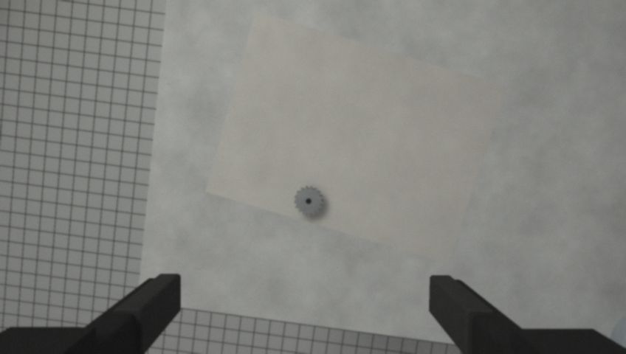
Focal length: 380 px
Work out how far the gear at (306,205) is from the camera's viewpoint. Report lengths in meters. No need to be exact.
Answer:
I'd say 0.45m.
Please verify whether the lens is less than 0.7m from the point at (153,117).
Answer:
nope
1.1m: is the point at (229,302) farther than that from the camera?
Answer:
nope
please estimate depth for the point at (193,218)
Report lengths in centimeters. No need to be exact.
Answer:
46cm.
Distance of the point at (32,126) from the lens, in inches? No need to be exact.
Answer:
Looks like 50in.
